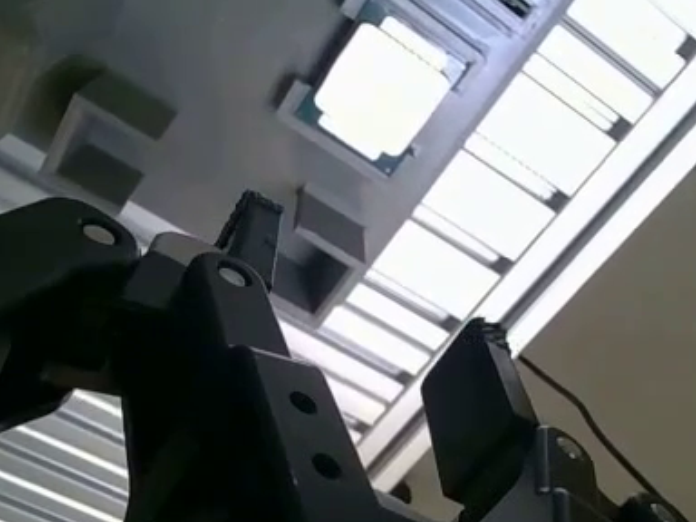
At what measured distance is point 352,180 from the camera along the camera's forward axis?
31.3cm

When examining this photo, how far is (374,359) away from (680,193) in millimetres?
998

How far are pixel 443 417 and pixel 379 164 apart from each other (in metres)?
0.171

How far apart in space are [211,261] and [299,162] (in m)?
0.204

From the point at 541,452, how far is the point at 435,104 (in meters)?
0.193

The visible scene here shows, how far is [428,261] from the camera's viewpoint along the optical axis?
0.341 m

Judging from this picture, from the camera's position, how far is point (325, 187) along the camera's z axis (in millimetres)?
315

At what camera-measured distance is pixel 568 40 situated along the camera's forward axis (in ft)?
0.971

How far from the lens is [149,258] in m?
0.112

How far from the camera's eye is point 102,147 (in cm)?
30.5

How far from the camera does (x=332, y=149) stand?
0.296 m

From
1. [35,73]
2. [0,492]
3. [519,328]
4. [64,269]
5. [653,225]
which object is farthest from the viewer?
[653,225]

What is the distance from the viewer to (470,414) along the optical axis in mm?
137

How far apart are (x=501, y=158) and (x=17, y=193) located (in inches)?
8.50

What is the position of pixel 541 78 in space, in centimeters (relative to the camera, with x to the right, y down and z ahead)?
(8.0, -7.5, 30.3)

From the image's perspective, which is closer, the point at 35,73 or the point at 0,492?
the point at 35,73

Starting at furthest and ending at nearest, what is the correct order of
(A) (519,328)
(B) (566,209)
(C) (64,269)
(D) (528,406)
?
(A) (519,328) → (B) (566,209) → (D) (528,406) → (C) (64,269)

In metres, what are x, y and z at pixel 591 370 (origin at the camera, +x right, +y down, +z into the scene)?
(0.464, 0.209, 1.355)

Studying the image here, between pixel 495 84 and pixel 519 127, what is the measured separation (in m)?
0.026

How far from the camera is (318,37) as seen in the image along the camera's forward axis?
286 mm

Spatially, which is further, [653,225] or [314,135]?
[653,225]

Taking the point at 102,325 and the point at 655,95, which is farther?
the point at 655,95

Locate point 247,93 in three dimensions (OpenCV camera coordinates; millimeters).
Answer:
(-41, -68, 296)
